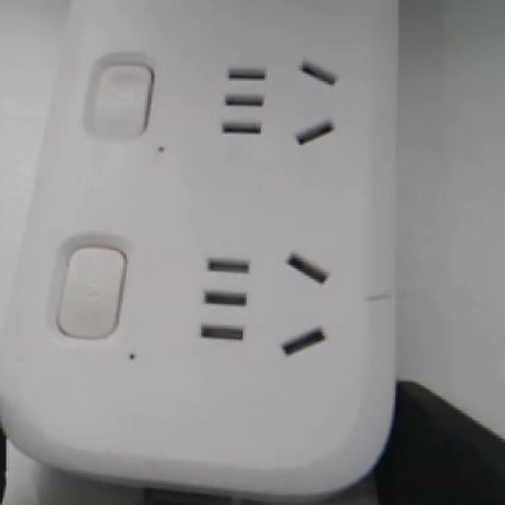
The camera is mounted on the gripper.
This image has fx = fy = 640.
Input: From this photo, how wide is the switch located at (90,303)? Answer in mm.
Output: roughly 11 mm
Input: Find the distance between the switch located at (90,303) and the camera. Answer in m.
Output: roughly 0.117 m
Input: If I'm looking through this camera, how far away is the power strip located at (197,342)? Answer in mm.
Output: roughly 112 mm
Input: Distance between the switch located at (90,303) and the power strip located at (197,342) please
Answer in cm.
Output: roughly 2.1 cm
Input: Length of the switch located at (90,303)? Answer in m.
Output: roughly 0.017 m
